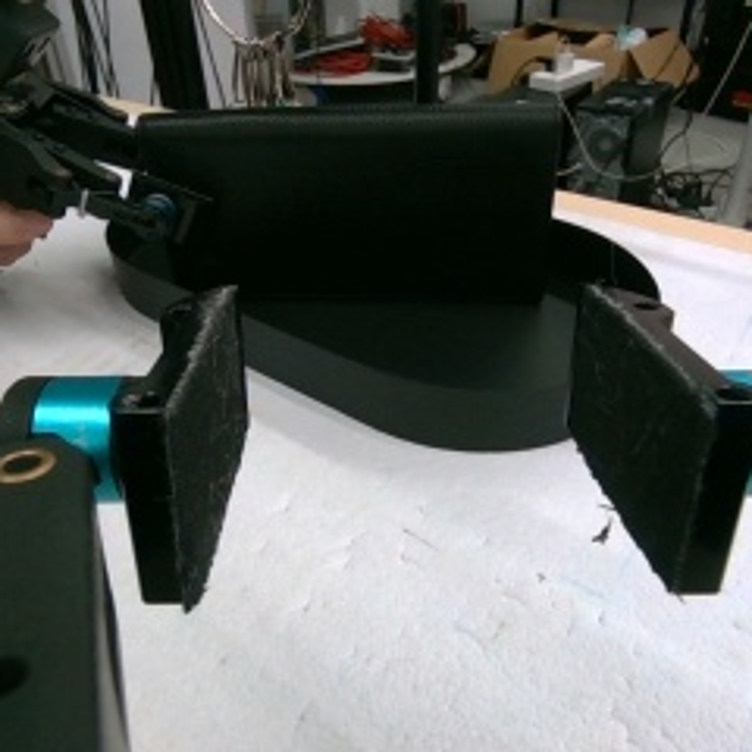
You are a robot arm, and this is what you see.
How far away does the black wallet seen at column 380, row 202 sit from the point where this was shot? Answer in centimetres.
31.5 cm

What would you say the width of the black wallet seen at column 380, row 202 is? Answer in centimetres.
9.1 cm

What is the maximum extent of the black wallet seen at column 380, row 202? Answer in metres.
0.161 m

